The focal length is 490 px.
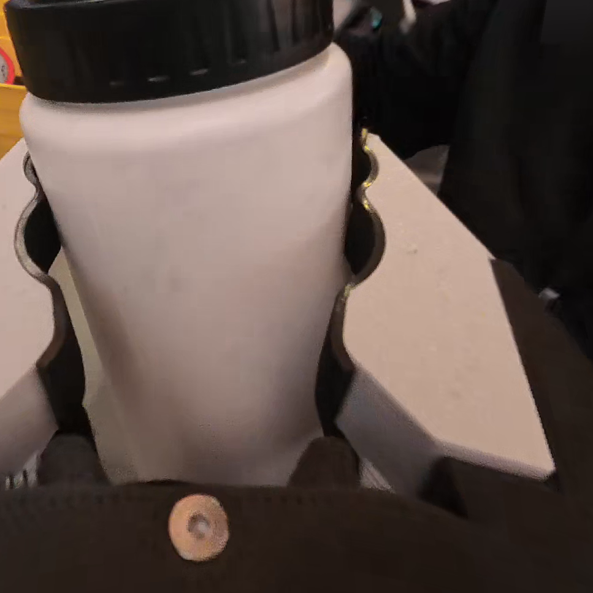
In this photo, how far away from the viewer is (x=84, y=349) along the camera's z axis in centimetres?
33.2

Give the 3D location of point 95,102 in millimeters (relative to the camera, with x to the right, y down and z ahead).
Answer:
(-35, -33, 76)

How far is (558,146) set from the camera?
14.05 inches

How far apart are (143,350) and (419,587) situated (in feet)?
0.231

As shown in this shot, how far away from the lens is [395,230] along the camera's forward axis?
0.325 ft

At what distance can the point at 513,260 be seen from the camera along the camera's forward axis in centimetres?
37.4

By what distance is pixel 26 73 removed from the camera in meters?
0.078

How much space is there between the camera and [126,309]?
102mm

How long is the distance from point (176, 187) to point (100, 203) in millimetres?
16

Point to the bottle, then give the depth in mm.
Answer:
(192,233), 88 mm

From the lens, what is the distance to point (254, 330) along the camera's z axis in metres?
0.107

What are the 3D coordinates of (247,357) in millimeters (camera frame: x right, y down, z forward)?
(-12, 12, 111)

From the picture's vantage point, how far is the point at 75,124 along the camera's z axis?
0.250 ft
